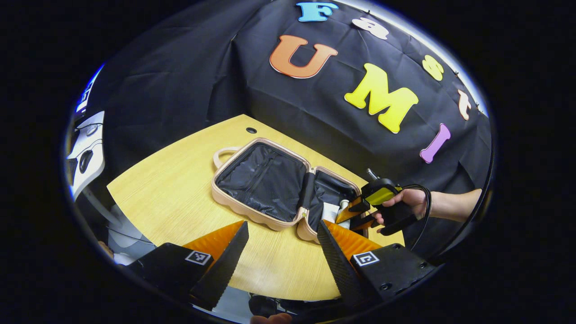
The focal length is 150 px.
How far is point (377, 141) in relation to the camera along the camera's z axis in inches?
23.80

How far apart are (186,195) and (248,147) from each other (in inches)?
8.91

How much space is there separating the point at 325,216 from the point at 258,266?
0.815ft

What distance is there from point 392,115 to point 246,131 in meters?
0.697

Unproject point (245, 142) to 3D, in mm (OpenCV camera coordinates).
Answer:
(-157, -90, 515)

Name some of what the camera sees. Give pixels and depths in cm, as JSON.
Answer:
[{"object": "open suitcase", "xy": [252, 177], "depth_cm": 33.1}]

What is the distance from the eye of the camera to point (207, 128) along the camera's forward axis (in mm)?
454

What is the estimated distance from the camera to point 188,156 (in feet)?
1.052

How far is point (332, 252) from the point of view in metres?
0.089

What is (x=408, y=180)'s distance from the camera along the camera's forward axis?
2.148 ft

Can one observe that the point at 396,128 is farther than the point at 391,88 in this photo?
Yes

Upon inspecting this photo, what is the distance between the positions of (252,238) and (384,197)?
11.72 inches

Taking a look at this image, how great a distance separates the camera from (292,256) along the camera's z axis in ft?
0.816

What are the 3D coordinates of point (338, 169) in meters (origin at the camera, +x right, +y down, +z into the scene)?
(0.262, 0.034, 0.700)

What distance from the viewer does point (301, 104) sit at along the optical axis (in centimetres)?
62.0

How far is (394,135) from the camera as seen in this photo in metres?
0.558

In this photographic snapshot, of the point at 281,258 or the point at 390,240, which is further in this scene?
the point at 390,240

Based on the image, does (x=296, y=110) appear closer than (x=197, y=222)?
No
